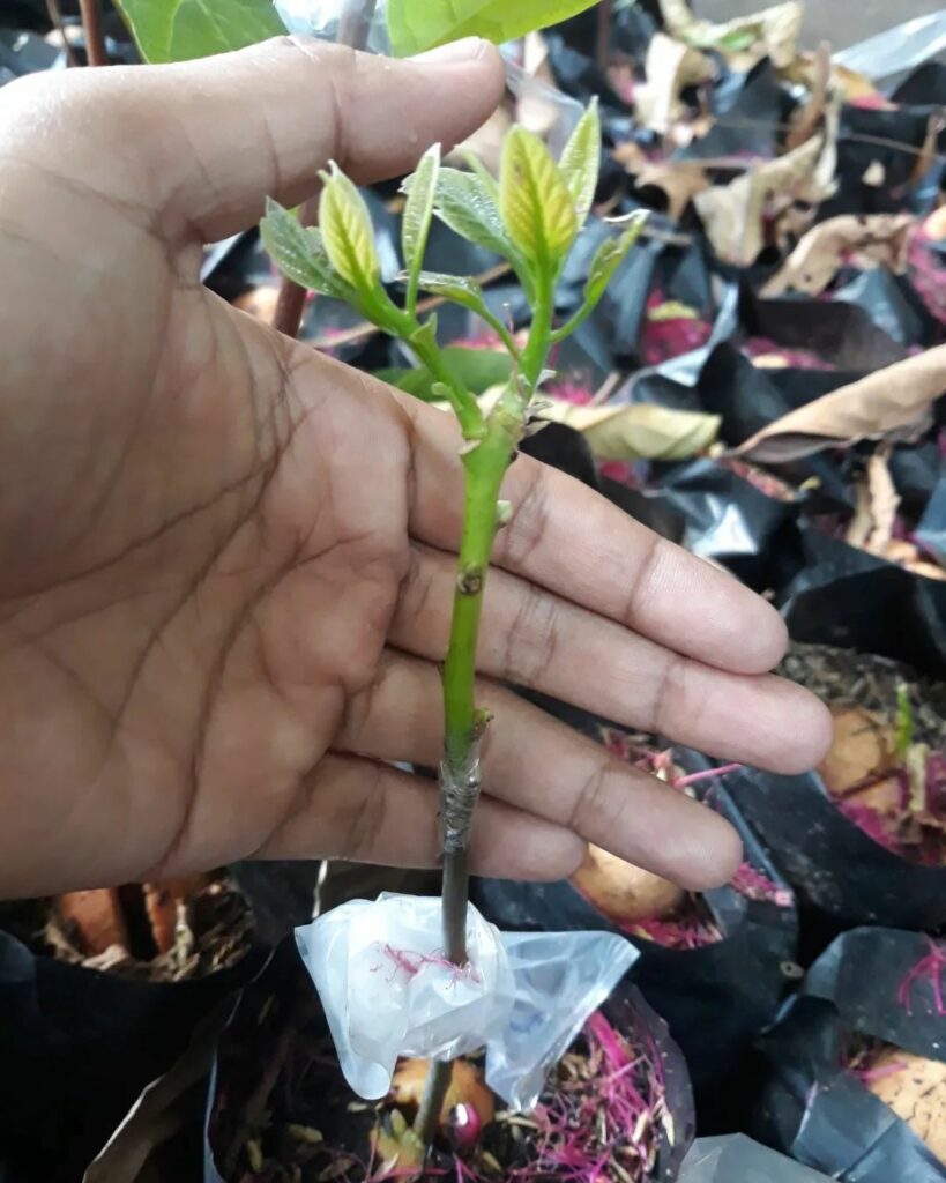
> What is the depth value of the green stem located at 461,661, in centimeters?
About 32.3 cm
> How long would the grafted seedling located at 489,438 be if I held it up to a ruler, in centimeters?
About 18.7 cm
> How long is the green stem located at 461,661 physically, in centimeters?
About 17.2 cm
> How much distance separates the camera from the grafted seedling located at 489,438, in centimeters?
About 30.3 cm
